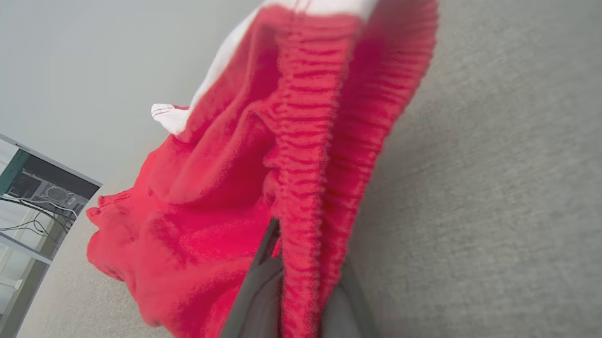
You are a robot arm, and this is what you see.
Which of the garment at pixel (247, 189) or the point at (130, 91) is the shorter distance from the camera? garment at pixel (247, 189)
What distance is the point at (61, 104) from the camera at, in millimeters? 758
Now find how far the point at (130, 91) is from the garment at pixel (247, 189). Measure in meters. 0.729
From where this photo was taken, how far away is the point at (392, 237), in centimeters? 10.7
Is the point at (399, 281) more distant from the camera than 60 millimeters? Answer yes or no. yes
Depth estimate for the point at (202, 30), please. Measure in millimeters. 623
